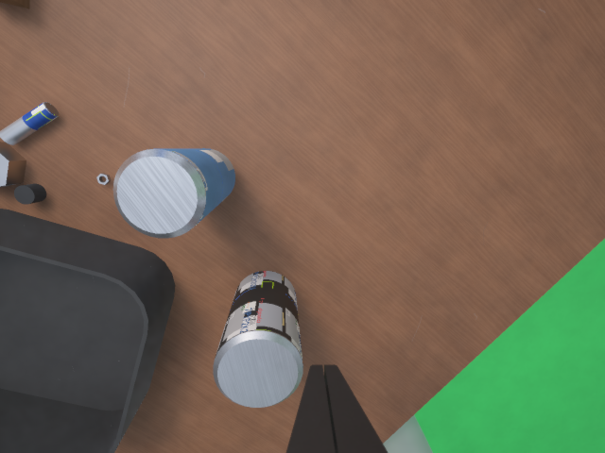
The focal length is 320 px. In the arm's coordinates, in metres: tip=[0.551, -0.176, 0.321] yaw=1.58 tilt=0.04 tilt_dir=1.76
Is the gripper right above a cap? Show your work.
Cap: pixel (29, 193)
Where the gripper would land: (294, 220)
Gap right in the image ~ -0.244 m
Gap up in the image ~ 0.031 m
Image right, in the arm's axes = (cos(yaw), sin(yaw)) = (cos(1.58), sin(1.58)) = (-0.009, 1.000)
Image up, in the arm's axes = (-sin(yaw), cos(yaw)) = (-1.000, -0.009)
Move = gap right * image right + gap up * image up = -0.244 * (-0.009, 1.000) + 0.031 * (-1.000, -0.009) = (-0.029, -0.244) m
Goal = tip + move = (0.551, -0.176) + (-0.029, -0.244) = (0.522, -0.420) m
Distance to move = sqrt((-0.029)**2 + (-0.244)**2) = 0.246 m
Lined up (within 0.02 m)? 0.246 >= 0.02, so no
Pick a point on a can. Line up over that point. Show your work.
Can: pixel (260, 343)
Where the gripper would land: (294, 220)
Gap right in the image ~ -0.030 m
Gap up in the image ~ -0.061 m
Image right, in the arm's axes = (cos(yaw), sin(yaw)) = (cos(1.58), sin(1.58)) = (-0.009, 1.000)
Image up, in the arm's axes = (-sin(yaw), cos(yaw)) = (-1.000, -0.009)
Move = gap right * image right + gap up * image up = -0.030 * (-0.009, 1.000) + (-0.061) * (-1.000, -0.009) = (0.061, -0.029) m
Goal = tip + move = (0.551, -0.176) + (0.061, -0.029) = (0.612, -0.205) m
Distance to move = sqrt(0.061**2 + (-0.029)**2) = 0.068 m
Lined up before the move (within 0.02 m)? 0.068 >= 0.02, so no
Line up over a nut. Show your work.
Nut: pixel (100, 178)
Where the gripper would land: (294, 220)
Gap right in the image ~ -0.187 m
Gap up in the image ~ 0.044 m
Image right, in the arm's axes = (cos(yaw), sin(yaw)) = (cos(1.58), sin(1.58)) = (-0.009, 1.000)
Image up, in the arm's axes = (-sin(yaw), cos(yaw)) = (-1.000, -0.009)
Move = gap right * image right + gap up * image up = -0.187 * (-0.009, 1.000) + 0.044 * (-1.000, -0.009) = (-0.042, -0.187) m
Goal = tip + move = (0.551, -0.176) + (-0.042, -0.187) = (0.509, -0.363) m
Distance to move = sqrt((-0.042)**2 + (-0.187)**2) = 0.192 m
Lined up before the move (within 0.02 m)? 0.192 >= 0.02, so no
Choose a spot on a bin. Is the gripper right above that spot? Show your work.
Bin: pixel (75, 335)
Where the gripper would land: (294, 220)
Gap right in the image ~ -0.236 m
Gap up in the image ~ -0.124 m
Image right, in the arm's axes = (cos(yaw), sin(yaw)) = (cos(1.58), sin(1.58)) = (-0.009, 1.000)
Image up, in the arm's axes = (-sin(yaw), cos(yaw)) = (-1.000, -0.009)
Move = gap right * image right + gap up * image up = -0.236 * (-0.009, 1.000) + (-0.124) * (-1.000, -0.009) = (0.126, -0.235) m
Goal = tip + move = (0.551, -0.176) + (0.126, -0.235) = (0.677, -0.411) m
Distance to move = sqrt(0.126**2 + (-0.235)**2) = 0.267 m
Lined up (within 0.02 m)? 0.267 >= 0.02, so no
